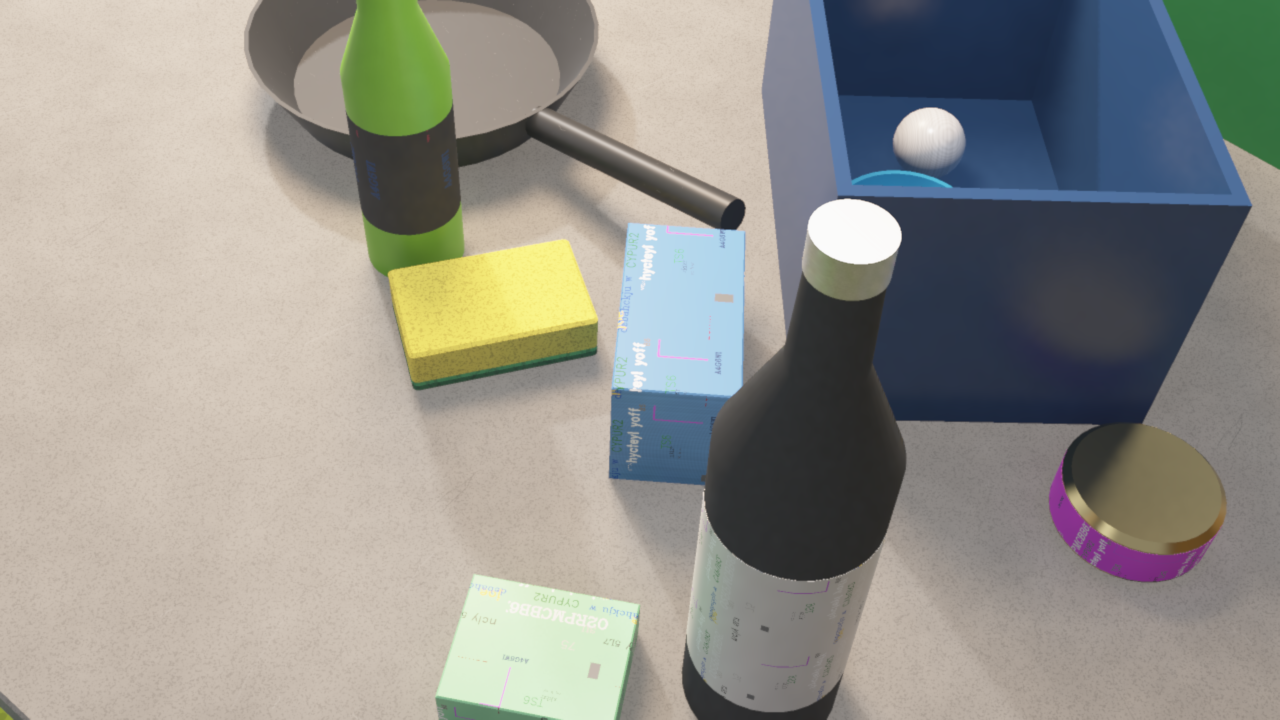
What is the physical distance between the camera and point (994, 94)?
0.97m

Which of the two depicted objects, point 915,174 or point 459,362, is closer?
point 459,362

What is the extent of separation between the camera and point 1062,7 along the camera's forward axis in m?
0.91

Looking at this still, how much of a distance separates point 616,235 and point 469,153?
0.11 m

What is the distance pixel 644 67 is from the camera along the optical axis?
0.99 metres

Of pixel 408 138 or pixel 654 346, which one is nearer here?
pixel 654 346

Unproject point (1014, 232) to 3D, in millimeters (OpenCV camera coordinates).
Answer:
(183, -62, 668)

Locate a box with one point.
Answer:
(675, 349)

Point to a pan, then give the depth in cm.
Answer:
(487,83), 96.1 cm

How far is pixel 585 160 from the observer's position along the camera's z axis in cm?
85.4

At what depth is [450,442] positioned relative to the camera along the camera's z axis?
2.485 ft

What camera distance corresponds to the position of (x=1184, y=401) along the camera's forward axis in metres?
0.80

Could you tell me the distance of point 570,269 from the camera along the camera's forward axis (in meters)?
0.81

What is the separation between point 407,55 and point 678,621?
328mm

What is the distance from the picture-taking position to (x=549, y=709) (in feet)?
2.05

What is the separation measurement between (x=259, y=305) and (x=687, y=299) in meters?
0.27

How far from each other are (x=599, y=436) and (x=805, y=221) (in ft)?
0.54

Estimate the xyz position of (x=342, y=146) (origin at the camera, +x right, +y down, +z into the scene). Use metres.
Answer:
(-0.193, -0.139, 0.887)

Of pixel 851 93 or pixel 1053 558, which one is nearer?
pixel 1053 558
